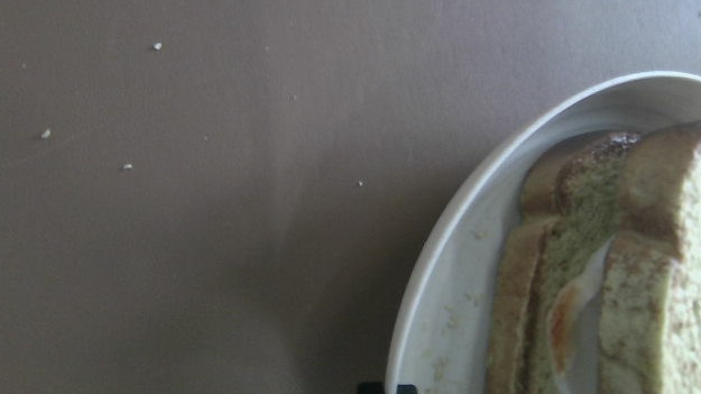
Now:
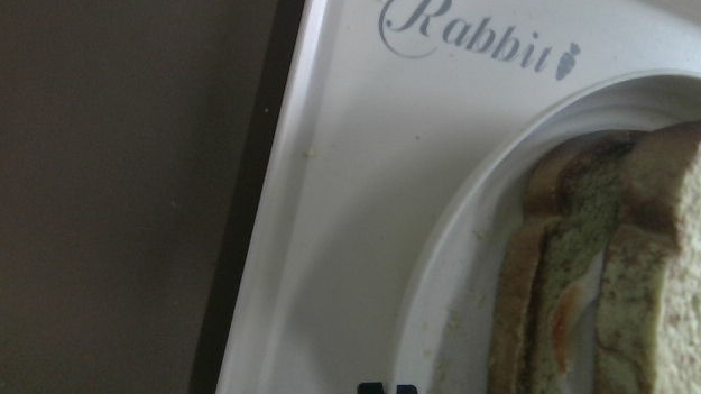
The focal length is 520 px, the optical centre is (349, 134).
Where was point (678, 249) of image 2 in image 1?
moved
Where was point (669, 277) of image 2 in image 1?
moved
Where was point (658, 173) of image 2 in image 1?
moved
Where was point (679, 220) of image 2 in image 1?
moved
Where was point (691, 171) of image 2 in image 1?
moved
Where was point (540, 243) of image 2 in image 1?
moved
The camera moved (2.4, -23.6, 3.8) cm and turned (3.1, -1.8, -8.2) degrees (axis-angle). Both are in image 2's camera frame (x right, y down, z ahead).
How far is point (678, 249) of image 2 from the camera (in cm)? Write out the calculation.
Same point in image 1: it moved, so can't triangulate
Depth by eye ~ 14.2 cm
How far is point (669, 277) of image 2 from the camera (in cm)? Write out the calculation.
Same point in image 1: it moved, so can't triangulate
Depth by eye ~ 14.0 cm
